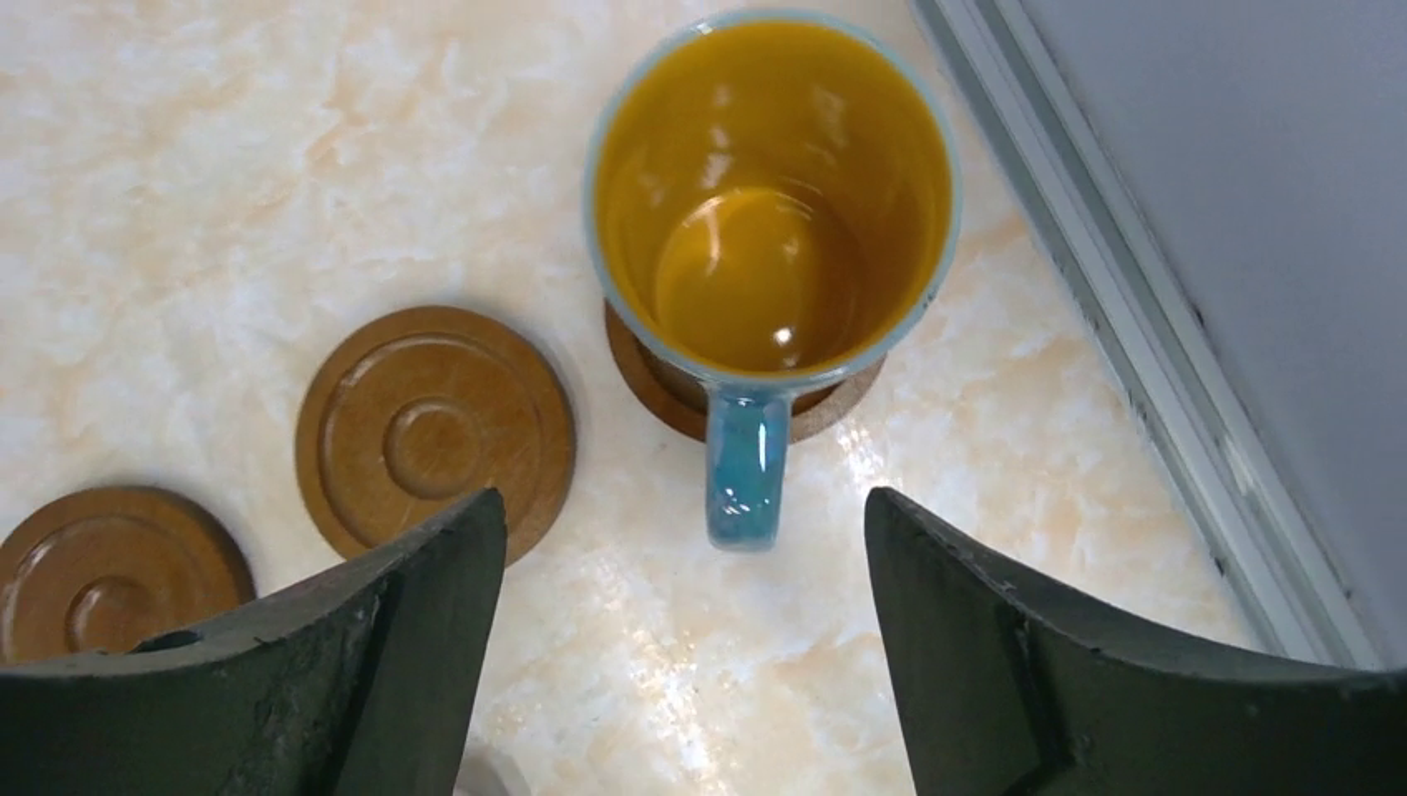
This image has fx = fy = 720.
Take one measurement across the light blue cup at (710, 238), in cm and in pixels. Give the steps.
Physical size ≈ 7.8 cm
Endpoints: (587, 158), (885, 351)
Apparent size = √((885 - 587)² + (351 - 158)²) = 355 px
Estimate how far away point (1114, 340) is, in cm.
28.6
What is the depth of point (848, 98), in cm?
18.0
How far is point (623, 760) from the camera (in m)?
0.276
